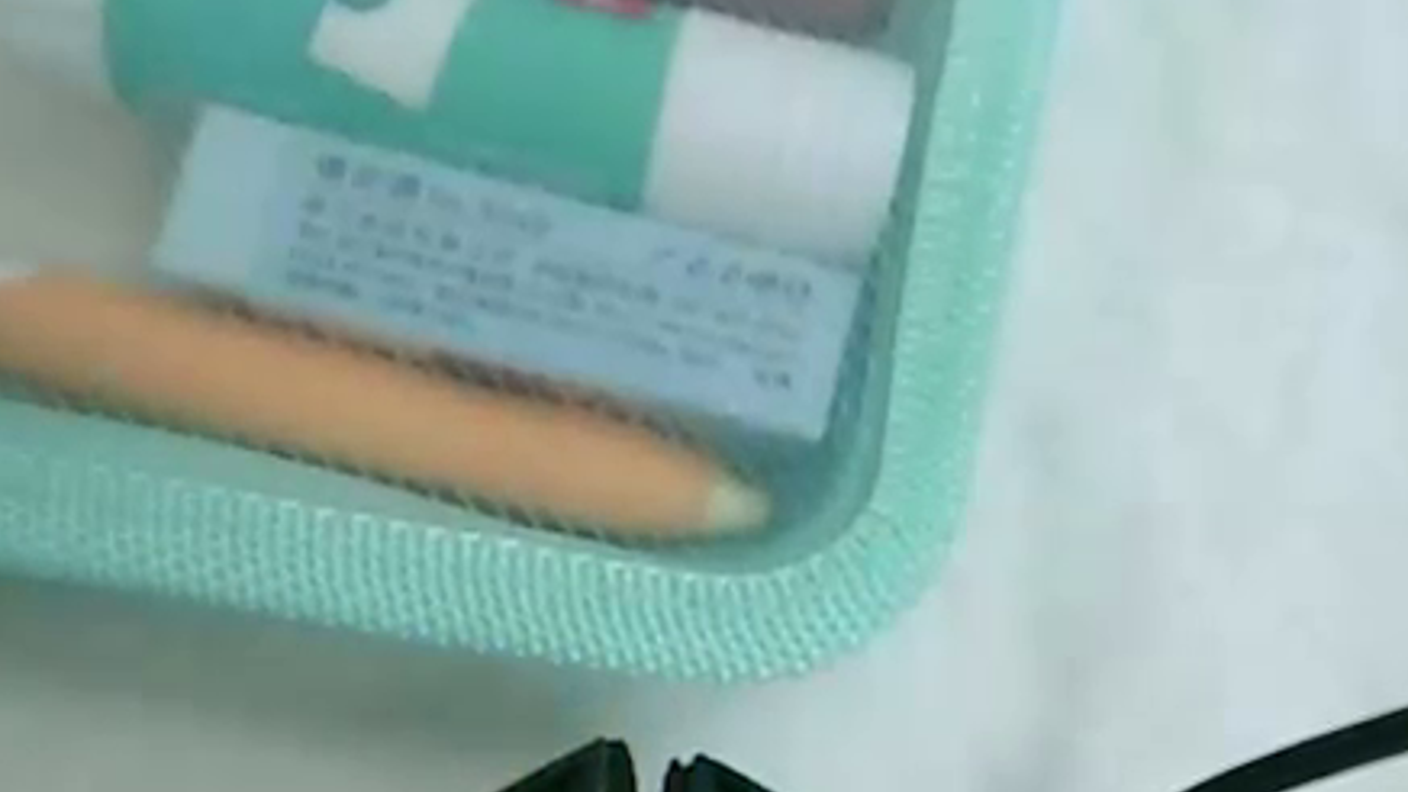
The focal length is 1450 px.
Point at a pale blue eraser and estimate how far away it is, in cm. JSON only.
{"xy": [517, 265], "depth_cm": 16.5}
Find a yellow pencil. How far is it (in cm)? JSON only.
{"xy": [230, 381], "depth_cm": 15.9}
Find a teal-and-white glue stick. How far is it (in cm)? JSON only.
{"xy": [420, 40], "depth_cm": 16.1}
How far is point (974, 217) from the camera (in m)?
0.16
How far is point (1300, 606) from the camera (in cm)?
19.5
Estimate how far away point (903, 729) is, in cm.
18.3
